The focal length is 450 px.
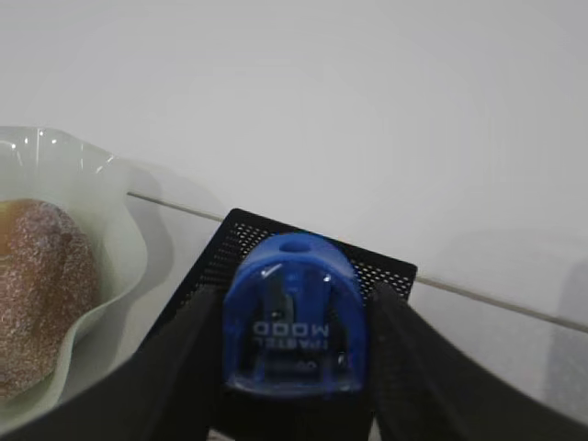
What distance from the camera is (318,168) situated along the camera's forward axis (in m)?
0.336

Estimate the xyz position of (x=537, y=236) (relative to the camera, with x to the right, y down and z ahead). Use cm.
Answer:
(15.2, 2.1, 28.7)

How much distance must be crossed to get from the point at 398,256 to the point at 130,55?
1.103ft

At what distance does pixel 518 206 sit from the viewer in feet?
0.997

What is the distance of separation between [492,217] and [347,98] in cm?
15.9

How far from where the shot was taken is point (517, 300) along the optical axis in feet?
0.850

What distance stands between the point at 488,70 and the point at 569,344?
25.6 centimetres

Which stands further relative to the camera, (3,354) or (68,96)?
(68,96)

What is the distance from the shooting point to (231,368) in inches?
4.21

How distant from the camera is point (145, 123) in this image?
38.1 centimetres

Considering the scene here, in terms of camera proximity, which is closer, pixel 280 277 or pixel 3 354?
pixel 280 277

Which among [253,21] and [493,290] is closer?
[493,290]

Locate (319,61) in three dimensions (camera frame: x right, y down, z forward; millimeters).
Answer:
(23, -134, 429)

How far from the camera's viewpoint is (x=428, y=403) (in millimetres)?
72

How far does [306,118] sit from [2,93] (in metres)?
0.286

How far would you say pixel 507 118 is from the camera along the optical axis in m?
0.363

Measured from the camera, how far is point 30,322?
0.687 feet

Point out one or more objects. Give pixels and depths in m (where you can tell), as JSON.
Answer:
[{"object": "blue pencil sharpener", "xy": [294, 317], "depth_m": 0.105}, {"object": "black mesh pen holder", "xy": [381, 268]}]
